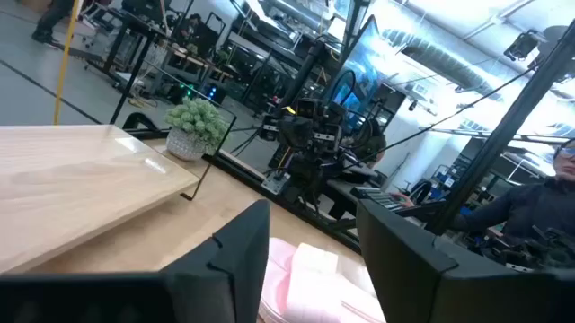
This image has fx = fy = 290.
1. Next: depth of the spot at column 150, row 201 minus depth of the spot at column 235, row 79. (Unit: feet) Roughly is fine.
Approximately -12 ft.
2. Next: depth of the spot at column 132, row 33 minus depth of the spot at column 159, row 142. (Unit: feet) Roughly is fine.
Approximately 9 ft.
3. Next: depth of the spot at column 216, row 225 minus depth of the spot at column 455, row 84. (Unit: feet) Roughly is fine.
Approximately -12 ft.
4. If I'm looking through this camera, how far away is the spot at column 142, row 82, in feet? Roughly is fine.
Close to 11 ft.
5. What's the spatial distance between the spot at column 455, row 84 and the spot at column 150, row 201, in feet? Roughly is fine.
They're about 16 ft apart.
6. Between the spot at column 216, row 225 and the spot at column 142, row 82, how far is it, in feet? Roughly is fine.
The distance is about 11 ft.
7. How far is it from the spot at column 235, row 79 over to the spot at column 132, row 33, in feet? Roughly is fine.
Just about 4 ft.
